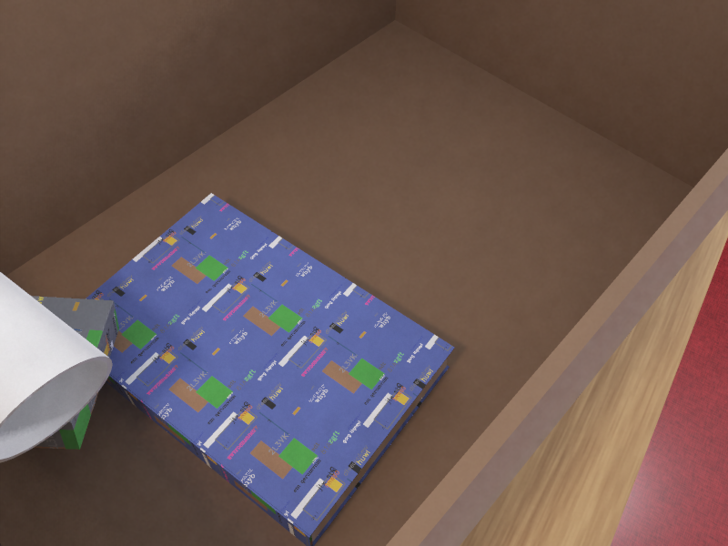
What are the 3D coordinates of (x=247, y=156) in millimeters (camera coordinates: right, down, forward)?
(-107, -107, 627)

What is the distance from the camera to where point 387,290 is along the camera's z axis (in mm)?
545

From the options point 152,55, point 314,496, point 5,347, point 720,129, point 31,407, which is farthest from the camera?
point 720,129

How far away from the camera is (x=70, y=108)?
1.641 ft

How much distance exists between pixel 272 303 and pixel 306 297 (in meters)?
0.03

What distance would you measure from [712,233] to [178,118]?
0.47 m

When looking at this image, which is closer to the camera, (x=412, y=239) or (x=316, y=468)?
(x=316, y=468)

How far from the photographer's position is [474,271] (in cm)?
55.8

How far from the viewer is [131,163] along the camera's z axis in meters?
0.58

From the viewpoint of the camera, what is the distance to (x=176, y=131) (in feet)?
1.95

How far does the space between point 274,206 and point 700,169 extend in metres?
0.38

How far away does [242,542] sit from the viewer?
1.418 feet

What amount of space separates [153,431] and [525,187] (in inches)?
14.68

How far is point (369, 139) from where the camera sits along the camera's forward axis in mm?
644

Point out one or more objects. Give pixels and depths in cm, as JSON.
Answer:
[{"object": "book", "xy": [267, 362], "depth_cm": 47.2}]

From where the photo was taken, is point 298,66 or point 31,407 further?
point 298,66

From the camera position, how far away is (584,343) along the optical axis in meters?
0.27

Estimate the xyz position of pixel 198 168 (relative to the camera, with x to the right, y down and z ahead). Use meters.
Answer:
(-0.149, -0.094, 0.617)
